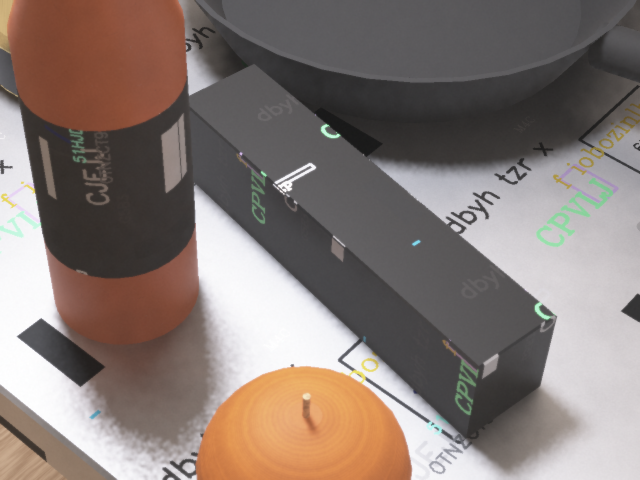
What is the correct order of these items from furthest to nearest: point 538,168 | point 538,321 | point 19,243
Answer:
point 538,168 > point 19,243 > point 538,321

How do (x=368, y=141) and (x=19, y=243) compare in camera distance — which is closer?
(x=19, y=243)

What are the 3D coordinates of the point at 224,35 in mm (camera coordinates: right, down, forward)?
(-45, -97, 640)

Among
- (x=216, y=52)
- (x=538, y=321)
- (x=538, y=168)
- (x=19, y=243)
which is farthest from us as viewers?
(x=216, y=52)

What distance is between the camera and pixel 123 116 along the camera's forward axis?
0.46m

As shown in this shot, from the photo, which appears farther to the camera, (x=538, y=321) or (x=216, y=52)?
(x=216, y=52)

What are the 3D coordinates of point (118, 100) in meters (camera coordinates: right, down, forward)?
(-0.067, -0.046, 0.450)

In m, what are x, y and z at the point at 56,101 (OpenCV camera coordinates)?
(-0.088, -0.046, 0.451)

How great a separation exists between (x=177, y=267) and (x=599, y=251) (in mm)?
186

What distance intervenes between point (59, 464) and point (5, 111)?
0.620 ft

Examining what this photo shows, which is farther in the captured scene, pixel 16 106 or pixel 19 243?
pixel 16 106

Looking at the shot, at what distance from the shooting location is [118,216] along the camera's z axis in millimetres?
488

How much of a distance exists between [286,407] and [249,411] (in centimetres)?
1.3

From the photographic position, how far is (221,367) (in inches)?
21.06

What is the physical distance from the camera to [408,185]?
0.61 m

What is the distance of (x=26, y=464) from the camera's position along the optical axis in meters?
1.60

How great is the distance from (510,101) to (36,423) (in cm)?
26.9

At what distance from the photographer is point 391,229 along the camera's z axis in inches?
20.78

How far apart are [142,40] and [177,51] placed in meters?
0.02

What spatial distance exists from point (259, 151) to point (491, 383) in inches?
5.45

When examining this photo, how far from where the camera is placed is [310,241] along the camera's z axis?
0.54m

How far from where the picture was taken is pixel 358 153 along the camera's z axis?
0.56 meters

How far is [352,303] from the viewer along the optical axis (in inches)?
21.13
